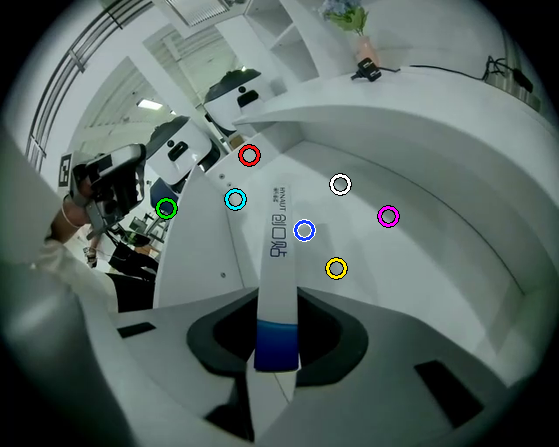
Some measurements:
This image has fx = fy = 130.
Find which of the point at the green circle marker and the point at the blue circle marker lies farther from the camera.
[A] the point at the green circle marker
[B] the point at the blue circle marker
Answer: A
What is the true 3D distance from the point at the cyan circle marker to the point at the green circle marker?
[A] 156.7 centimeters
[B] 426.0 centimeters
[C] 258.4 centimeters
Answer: A
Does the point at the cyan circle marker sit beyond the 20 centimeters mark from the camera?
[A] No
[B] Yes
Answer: B
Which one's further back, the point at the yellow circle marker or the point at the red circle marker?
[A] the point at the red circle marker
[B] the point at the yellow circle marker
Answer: A
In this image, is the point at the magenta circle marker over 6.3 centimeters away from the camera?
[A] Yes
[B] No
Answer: A
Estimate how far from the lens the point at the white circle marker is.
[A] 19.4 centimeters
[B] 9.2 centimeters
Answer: A
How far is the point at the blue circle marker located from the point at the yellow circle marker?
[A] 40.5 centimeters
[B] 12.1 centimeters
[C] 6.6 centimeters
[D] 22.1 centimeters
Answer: C
